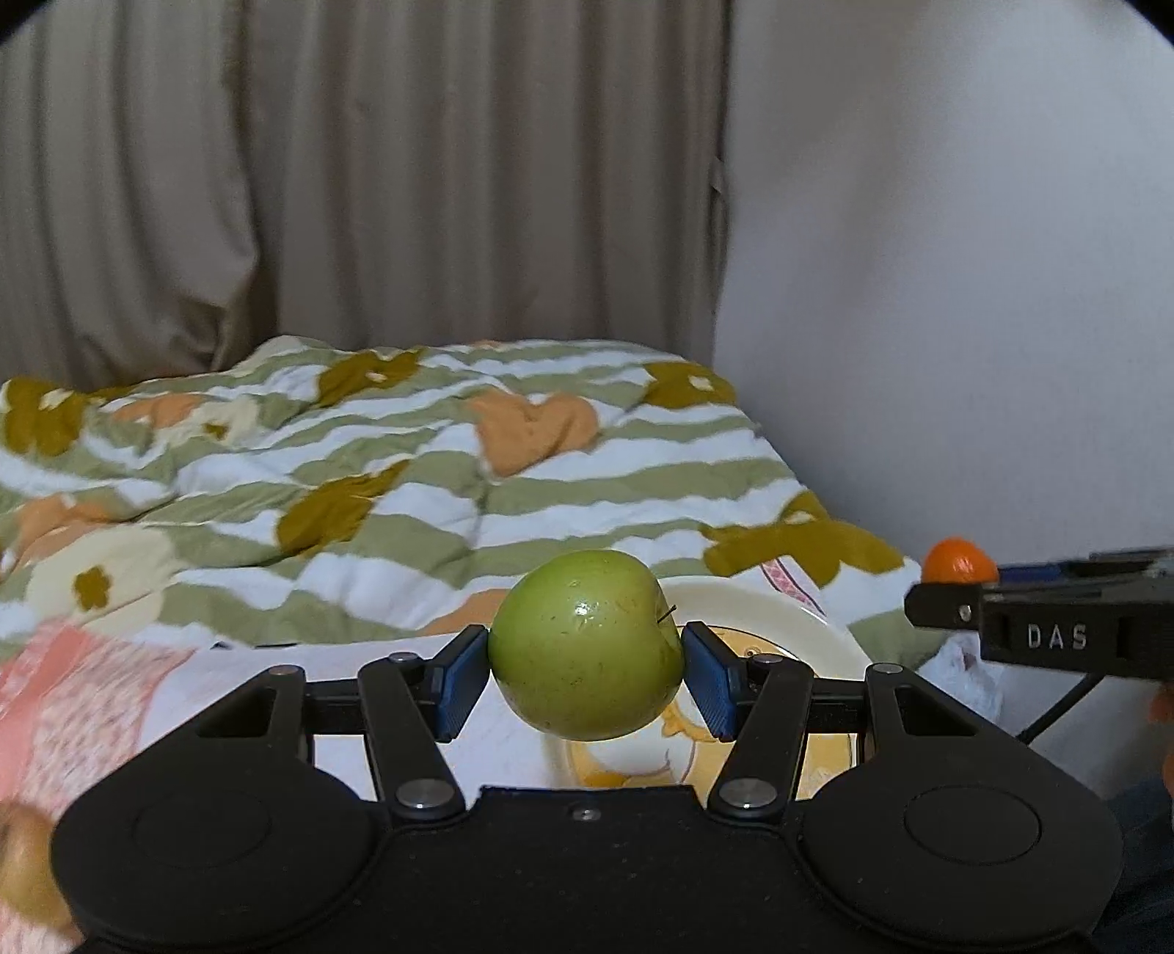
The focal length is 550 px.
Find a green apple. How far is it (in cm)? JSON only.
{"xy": [585, 644], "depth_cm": 12.8}
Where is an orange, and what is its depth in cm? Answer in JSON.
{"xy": [958, 562], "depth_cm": 18.5}
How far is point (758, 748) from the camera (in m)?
0.073
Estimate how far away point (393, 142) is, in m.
0.974
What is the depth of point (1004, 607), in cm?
12.0
